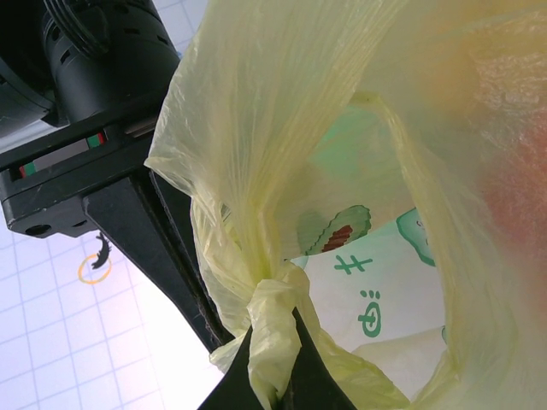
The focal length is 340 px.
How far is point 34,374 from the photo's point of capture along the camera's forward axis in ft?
2.180

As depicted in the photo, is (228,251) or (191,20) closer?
(228,251)

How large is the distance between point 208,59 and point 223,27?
0.011m

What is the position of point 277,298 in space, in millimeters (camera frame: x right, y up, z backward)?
(1, -25, -90)

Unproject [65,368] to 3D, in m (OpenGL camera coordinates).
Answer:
(-0.415, -0.324, -0.663)

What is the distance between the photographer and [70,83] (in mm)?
141

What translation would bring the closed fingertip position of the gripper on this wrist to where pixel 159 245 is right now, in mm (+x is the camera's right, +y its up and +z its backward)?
(-42, 19, -23)

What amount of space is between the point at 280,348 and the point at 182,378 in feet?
2.191

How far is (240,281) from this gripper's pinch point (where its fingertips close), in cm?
2.0

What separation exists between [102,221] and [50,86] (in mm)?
101

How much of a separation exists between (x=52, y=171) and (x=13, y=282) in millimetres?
805

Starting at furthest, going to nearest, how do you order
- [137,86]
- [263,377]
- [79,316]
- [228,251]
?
[79,316] → [137,86] → [228,251] → [263,377]

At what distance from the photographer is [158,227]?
11.9cm

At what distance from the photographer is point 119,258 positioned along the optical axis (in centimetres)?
71.8

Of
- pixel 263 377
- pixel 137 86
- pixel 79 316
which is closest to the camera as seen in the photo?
pixel 263 377

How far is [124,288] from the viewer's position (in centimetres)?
69.8

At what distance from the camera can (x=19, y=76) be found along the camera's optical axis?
0.509 ft

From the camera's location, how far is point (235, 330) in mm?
113

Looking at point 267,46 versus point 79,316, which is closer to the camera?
point 267,46

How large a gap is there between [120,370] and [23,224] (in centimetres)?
66.0

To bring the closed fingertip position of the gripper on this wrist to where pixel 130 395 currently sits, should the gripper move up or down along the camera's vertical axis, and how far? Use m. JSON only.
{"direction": "down", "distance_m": 0.330}

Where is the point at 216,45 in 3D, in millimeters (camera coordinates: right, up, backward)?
(-19, 53, -111)

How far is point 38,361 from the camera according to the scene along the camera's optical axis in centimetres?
67.1

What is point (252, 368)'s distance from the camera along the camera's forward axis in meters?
0.061

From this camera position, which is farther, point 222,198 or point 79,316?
point 79,316

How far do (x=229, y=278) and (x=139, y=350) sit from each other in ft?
2.158

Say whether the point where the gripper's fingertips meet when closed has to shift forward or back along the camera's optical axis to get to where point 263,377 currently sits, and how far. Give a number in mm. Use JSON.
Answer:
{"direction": "back", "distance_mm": 36}
